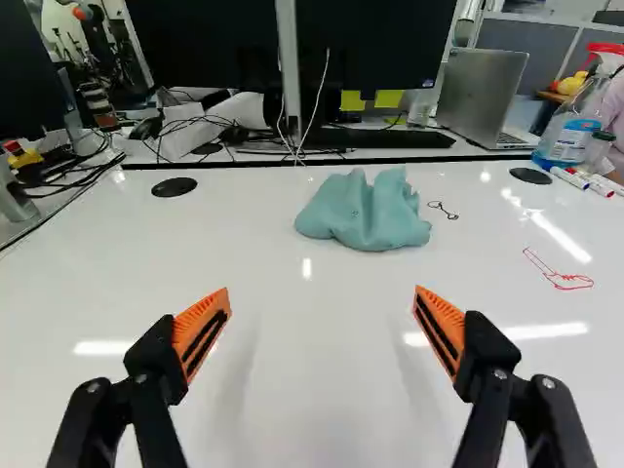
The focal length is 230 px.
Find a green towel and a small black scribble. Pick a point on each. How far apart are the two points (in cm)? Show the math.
Green towel: at (365, 214), depth: about 37.9 cm
Small black scribble: at (440, 206), depth: about 45.0 cm
Gap across the image: about 16.1 cm
Depth gap = 45.0 - 37.9 = 7.1 cm
Straight-line distance = sqrt(gap across the image^2 + depth gap^2) = sqrt(16.1^2 + 7.1^2) = 17.6 cm
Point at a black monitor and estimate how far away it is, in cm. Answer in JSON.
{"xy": [381, 43], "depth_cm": 54.1}
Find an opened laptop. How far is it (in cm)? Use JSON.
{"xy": [482, 96], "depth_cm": 64.6}
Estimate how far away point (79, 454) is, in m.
0.08
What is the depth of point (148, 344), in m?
0.11
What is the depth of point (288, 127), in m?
0.60
